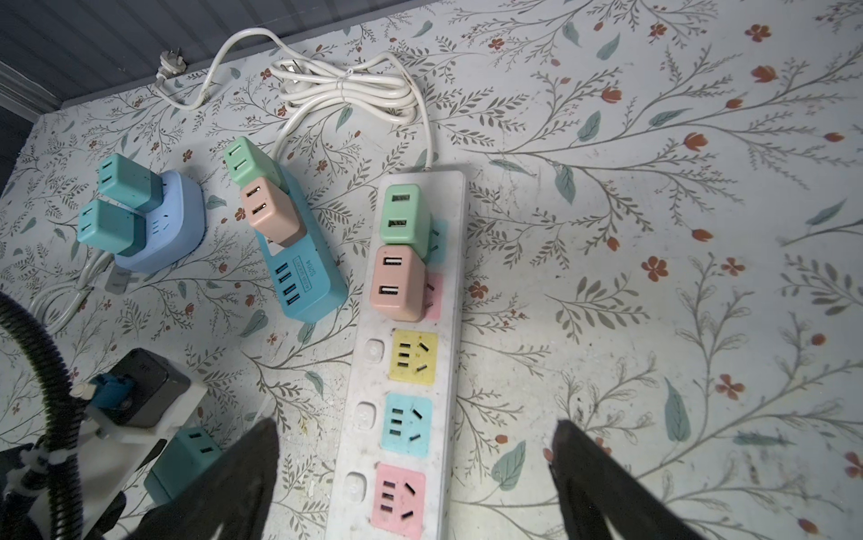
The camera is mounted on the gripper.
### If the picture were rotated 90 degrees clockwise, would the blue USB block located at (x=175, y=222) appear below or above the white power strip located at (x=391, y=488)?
Above

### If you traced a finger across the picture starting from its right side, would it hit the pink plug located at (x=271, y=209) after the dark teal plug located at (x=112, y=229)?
No

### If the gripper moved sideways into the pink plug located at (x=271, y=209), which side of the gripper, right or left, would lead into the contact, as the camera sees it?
Left

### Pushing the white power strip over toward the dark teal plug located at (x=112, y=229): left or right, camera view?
Left

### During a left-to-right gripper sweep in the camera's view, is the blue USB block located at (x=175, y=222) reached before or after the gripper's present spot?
Before

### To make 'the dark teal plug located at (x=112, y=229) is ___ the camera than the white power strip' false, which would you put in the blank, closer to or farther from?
Closer to

